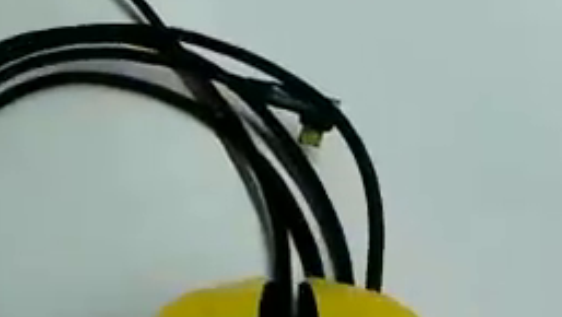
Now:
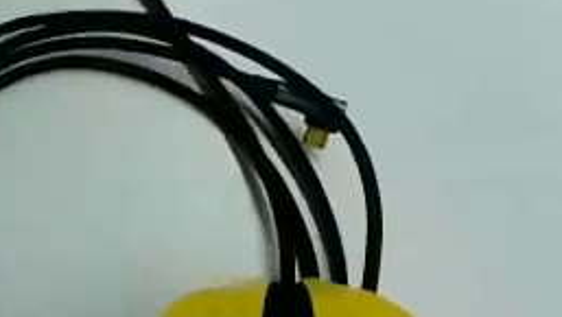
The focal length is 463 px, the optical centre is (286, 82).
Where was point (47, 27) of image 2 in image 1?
[45, 41]
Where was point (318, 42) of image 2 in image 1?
[321, 58]
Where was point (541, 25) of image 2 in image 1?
[547, 37]
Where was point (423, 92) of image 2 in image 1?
[429, 105]
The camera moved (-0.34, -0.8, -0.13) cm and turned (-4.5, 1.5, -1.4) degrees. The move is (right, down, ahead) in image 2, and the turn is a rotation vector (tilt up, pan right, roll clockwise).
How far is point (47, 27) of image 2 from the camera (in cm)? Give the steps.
In image 1: (45, 41)
Lens distortion: too large to triangulate
Depth ≈ 15.3 cm
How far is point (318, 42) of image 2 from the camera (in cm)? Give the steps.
In image 1: (321, 58)
Lens distortion: small
Without the rotation = (321, 58) rotated by (4.5, -1.5, 1.4) degrees = (310, 22)
Disparity in y = 22 − 42 = -20 px
Pixels from centre = 22 − 82 = -60 px
Depth = (focal length × move down − pixels from centre × move ahead) ÷ disparity = (463 × (-0.8) − (-60) × (-0.13)) ÷ (-20) = (-370.4 − 7.8) ÷ (-20) = -378.2 ÷ (-20) = 18.9 cm
